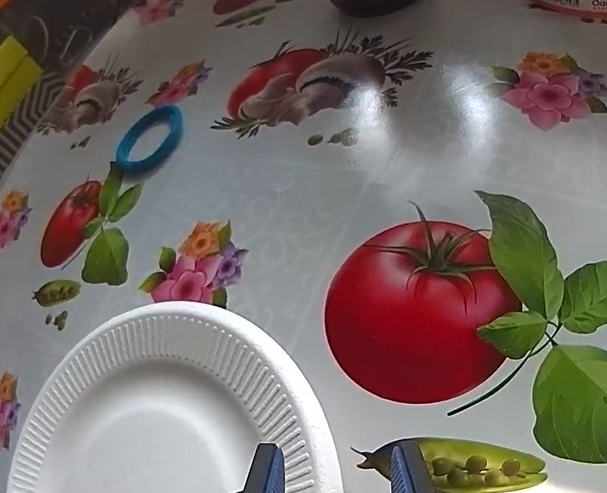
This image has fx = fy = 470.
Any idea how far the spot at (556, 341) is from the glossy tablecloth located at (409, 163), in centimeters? Close to 9.4 centimetres.
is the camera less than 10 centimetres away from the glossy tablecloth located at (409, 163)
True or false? False
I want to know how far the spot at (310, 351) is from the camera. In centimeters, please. It's about 16.2 centimetres away.
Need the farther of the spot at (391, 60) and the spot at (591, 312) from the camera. The more distant is the spot at (391, 60).
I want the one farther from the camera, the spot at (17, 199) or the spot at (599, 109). The spot at (17, 199) is the more distant one.
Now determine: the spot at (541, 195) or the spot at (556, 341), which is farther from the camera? The spot at (541, 195) lies farther out.
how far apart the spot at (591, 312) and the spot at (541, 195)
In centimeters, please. The distance is about 4.9 centimetres.
